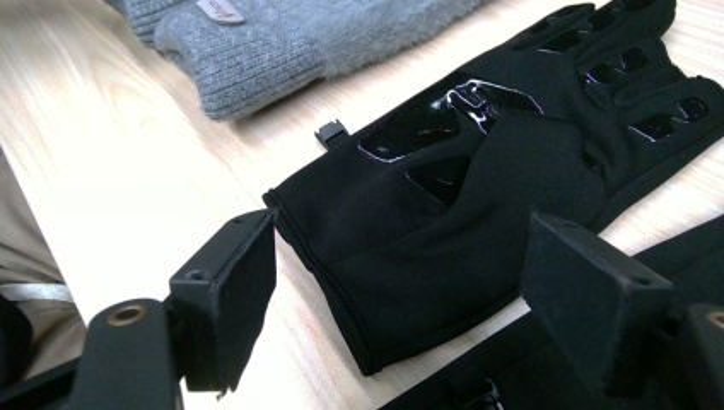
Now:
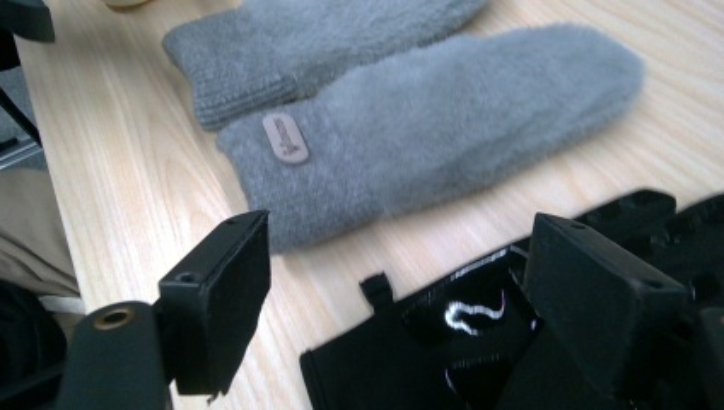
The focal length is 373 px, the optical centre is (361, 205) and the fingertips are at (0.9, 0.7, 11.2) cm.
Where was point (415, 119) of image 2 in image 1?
out of view
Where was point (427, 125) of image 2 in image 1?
out of view
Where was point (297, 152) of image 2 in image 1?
[233, 17]
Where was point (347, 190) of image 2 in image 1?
[286, 41]
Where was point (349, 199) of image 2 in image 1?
[289, 48]
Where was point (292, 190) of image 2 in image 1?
[231, 41]
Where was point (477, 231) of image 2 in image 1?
[423, 76]
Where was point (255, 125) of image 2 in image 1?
[189, 5]
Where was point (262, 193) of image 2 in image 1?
[200, 45]
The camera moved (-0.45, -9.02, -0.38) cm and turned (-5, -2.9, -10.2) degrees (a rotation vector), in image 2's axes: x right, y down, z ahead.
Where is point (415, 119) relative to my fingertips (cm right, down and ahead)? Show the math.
In image 1: out of view, so can't triangulate
Estimated depth: about 18.1 cm
Right of the camera = (x - centre x) * depth / focal length = (415 - 361) * 18.1 / 373 = 2.6 cm
Down from the camera = (y - centre y) * depth / focal length = (119 - 205) * 18.1 / 373 = -4.2 cm
Offset = (right, down, depth) - fingertips = (2.6, -4.2, 18.1) - (0.9, 0.7, 11.2) = (1.7, -4.9, 6.9) cm
Between the fingers? no
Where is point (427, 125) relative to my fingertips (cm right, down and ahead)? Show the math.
In image 1: out of view, so can't triangulate
Estimated depth: about 18.0 cm
Right of the camera = (x - centre x) * depth / focal length = (427 - 361) * 18.0 / 373 = 3.2 cm
Down from the camera = (y - centre y) * depth / focal length = (125 - 205) * 18.0 / 373 = -3.9 cm
Offset = (right, down, depth) - fingertips = (3.2, -3.9, 18.0) - (0.9, 0.7, 11.2) = (2.3, -4.6, 6.8) cm
Between the fingers? no
